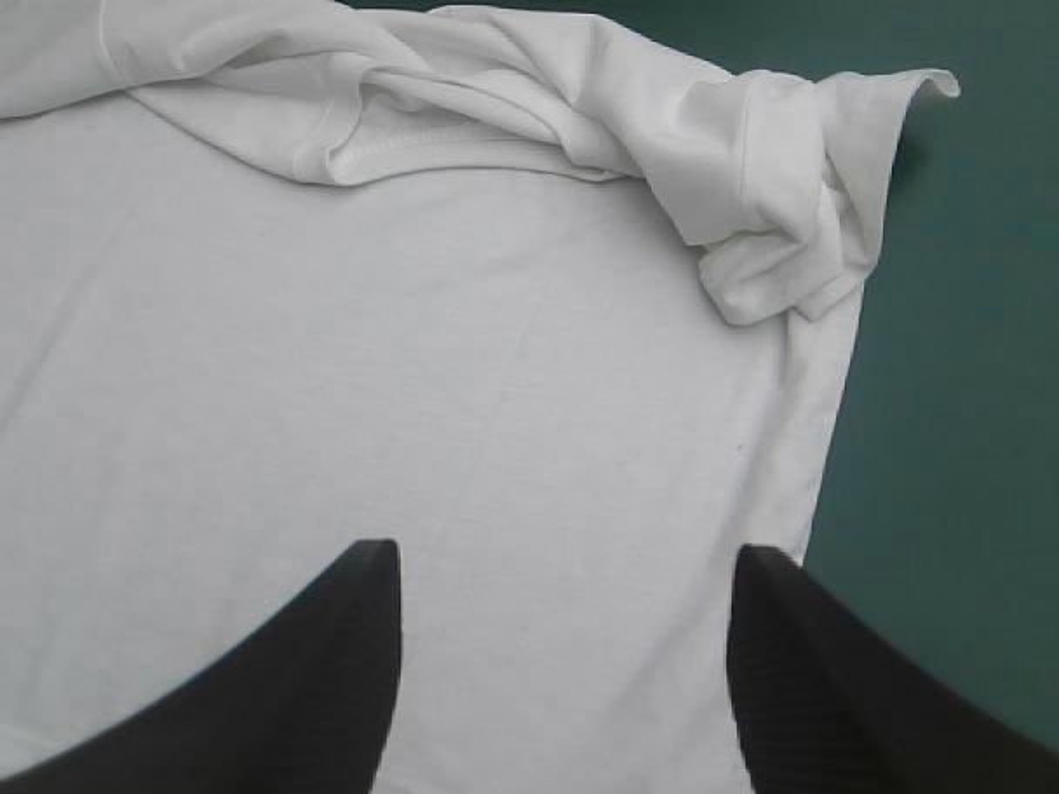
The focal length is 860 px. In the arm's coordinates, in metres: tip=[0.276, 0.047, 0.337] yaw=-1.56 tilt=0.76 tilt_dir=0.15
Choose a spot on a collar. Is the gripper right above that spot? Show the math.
Collar: pixel (438, 147)
Spot straight below the gripper: (633, 691)
Offset right in the picture ≈ -0.103 m
Offset up in the picture ≈ 0.283 m
Picture right, in the arm's axes = (cos(yaw), sin(yaw)) = (cos(-1.56), sin(-1.56)) = (0.011, -1.000)
Picture up, in the arm's axes = (-sin(yaw), cos(yaw)) = (1.000, 0.011)
Move = offset right · picture right + offset up · picture up = -0.103 · (0.011, -1.000) + 0.283 · (1.000, 0.011) = (0.282, 0.106) m
Target = tip + move = (0.276, 0.047) + (0.282, 0.106) = (0.558, 0.153) m
Length of the move = √(0.282² + 0.106²) = 0.301 m
Lined up (within 0.02 m)? 0.301 ≥ 0.02, so no
